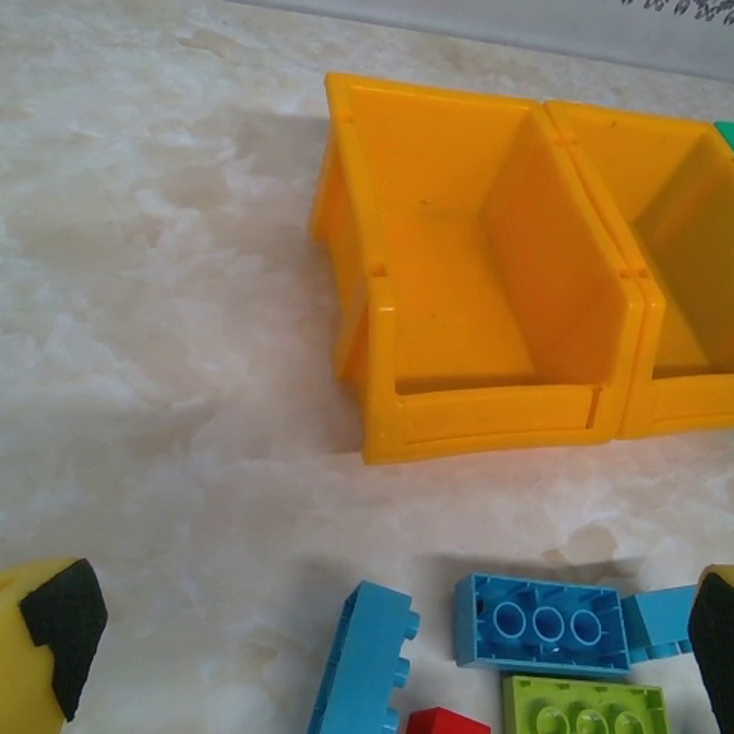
**In a 180-degree rotated copy of this photo, is the gripper to the left of the blue brick near x=655, y=615? Return JSON.**
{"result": "no"}

**If the blue brick near x=655, y=615 is going to bump into the lime green lego near x=540, y=704 by moving sideways, it has to move which way in the picture, right or left? Return JSON.**
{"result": "left"}

**If the blue lego near x=523, y=626 were slid right in the camera's view with the gripper held still, would the two get closer? Return JSON.**
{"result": "no"}

